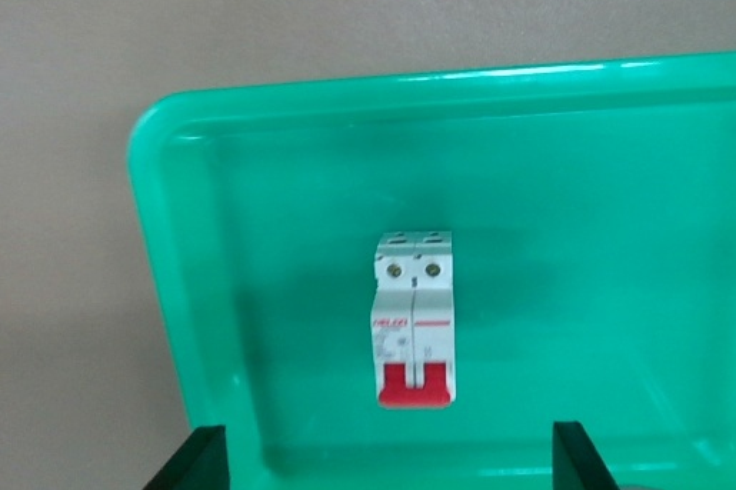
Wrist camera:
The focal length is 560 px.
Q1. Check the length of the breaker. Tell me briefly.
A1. Tip to tip, the breaker measures about 0.082 meters.

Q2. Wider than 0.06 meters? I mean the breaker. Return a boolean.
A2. False

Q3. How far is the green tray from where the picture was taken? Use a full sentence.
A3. The image puts the green tray at a depth of 0.278 meters.

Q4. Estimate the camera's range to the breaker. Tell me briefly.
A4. The depth at the breaker is 0.247 meters.

